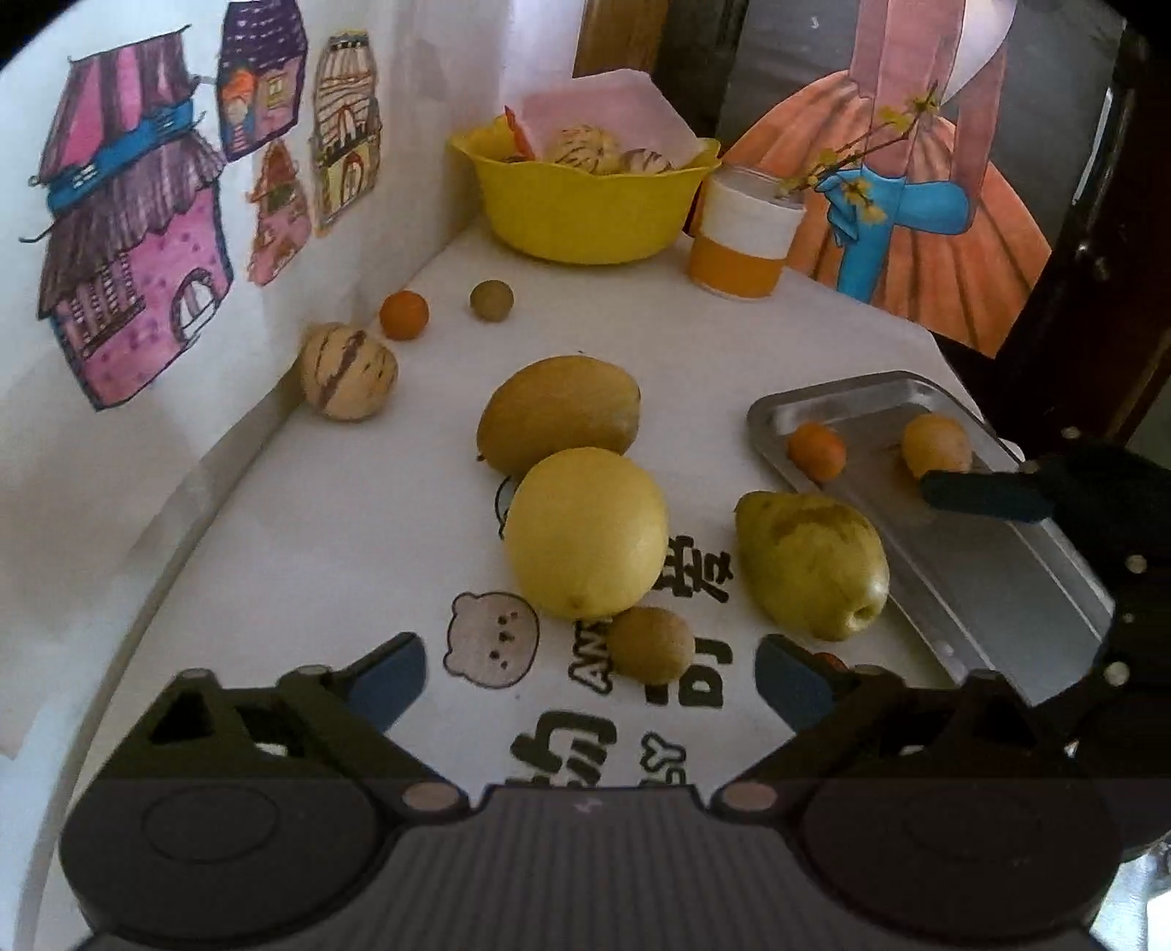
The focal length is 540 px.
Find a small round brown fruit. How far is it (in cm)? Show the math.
Location: (650, 646)
Edge pixels: (609, 625), (690, 663)
Size in the image = √((690 - 609)² + (663 - 625)²) = 89 px
Real size ≈ 3.0 cm
Distance from the camera = focal length · real size / size in the image = 540 · 3.0 / 89 = 18.2 cm
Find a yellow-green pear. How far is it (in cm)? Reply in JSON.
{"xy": [809, 564], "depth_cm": 17.7}
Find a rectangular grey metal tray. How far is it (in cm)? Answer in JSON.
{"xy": [1011, 579], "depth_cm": 24.2}
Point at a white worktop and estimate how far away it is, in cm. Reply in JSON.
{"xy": [308, 527], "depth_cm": 19.9}
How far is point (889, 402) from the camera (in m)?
0.336
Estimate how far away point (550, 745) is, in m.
0.160
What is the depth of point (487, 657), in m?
0.178
